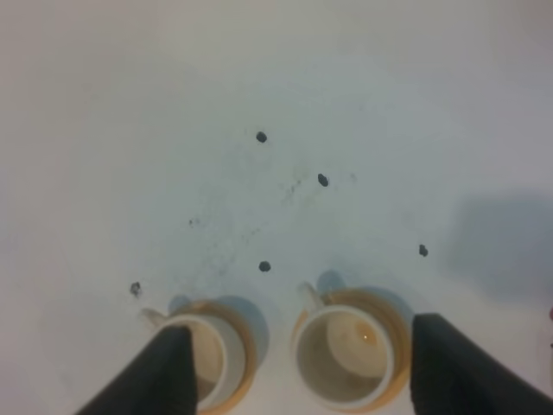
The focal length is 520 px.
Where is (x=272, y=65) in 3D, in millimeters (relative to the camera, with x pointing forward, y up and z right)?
(392, 110, -2)

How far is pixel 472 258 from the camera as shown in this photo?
0.32 m

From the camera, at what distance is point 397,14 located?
37.7 cm

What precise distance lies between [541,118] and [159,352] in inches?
12.30

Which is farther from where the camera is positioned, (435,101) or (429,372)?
(435,101)

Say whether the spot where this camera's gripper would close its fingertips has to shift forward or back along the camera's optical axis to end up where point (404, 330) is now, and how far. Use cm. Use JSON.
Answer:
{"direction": "forward", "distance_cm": 19.8}

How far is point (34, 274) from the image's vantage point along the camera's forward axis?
39.8 centimetres

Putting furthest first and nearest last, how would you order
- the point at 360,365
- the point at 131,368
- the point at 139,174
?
the point at 139,174
the point at 360,365
the point at 131,368

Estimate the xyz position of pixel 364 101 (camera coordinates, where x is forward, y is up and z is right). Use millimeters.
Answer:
(366, 77, 63)

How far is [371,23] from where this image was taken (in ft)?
1.25

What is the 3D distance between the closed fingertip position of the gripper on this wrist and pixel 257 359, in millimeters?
223

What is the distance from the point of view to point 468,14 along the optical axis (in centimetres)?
36.3

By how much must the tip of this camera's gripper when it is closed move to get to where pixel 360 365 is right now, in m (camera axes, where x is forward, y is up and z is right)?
(0.193, -0.061, 0.047)

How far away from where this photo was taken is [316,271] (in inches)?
13.55

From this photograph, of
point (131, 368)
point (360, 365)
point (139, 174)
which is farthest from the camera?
point (139, 174)

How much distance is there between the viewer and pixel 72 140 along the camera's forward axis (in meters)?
0.42

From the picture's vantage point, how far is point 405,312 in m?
0.32

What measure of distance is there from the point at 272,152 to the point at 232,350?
144 millimetres

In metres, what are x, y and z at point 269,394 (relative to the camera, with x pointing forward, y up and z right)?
(0.325, -0.114, -0.003)

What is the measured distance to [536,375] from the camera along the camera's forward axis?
29.6 cm

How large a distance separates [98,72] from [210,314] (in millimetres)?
228

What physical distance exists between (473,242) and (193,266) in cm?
18.6

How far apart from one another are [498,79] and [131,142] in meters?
0.27

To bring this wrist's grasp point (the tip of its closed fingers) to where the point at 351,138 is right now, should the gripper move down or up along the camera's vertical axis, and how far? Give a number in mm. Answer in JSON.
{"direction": "up", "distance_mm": 81}

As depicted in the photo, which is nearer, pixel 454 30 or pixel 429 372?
pixel 429 372

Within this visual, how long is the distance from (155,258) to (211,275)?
0.149 ft

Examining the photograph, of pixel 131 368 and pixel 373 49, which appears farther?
pixel 373 49
